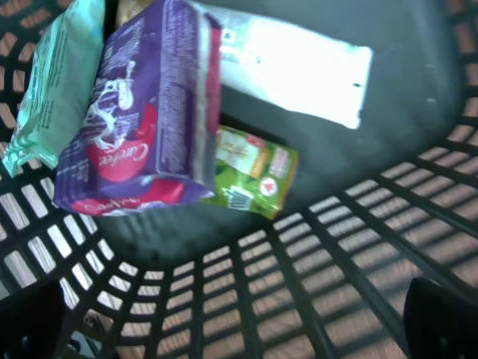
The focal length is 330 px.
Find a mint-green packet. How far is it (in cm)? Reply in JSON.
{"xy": [52, 111], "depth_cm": 19.4}
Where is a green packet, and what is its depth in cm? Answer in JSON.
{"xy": [258, 163], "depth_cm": 26.4}
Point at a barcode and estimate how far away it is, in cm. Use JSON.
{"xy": [240, 199], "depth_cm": 27.5}
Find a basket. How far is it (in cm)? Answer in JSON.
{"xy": [282, 290], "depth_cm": 22.7}
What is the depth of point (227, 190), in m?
0.27
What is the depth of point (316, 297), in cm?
20.7
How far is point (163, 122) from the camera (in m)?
0.17
